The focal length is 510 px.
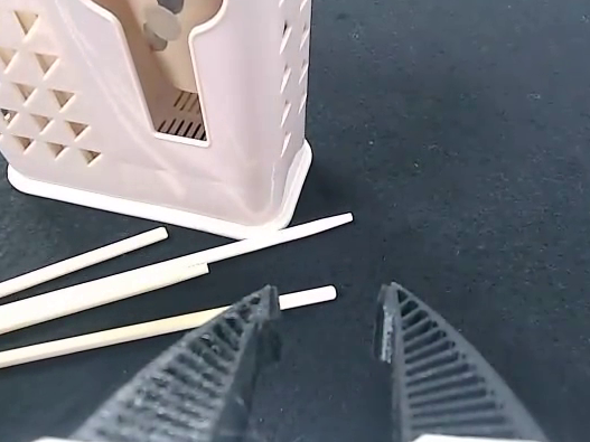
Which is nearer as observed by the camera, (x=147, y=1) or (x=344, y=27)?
(x=147, y=1)

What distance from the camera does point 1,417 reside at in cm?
18.5

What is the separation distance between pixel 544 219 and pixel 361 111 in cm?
10.3

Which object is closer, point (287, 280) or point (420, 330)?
point (420, 330)

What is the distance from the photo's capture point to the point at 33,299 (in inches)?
8.25

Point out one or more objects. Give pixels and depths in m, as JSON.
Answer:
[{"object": "beige basket", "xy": [169, 75], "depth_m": 0.183}]

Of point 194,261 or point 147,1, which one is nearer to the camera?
point 147,1

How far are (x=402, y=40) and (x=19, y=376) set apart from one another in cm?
25.4

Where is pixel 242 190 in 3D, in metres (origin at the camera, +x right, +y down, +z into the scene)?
(-0.023, -0.013, 0.219)

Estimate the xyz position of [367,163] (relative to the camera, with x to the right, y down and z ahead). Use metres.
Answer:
(0.035, -0.028, 0.245)

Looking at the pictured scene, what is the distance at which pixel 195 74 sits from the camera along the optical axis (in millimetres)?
170

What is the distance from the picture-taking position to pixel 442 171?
241mm

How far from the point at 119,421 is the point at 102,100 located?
0.135 meters

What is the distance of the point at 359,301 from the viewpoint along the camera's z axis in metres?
0.205

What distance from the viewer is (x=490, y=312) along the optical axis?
0.659ft

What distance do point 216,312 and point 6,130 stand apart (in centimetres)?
12.0

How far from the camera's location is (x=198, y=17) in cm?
15.7

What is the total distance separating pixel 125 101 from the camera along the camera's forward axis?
0.617ft
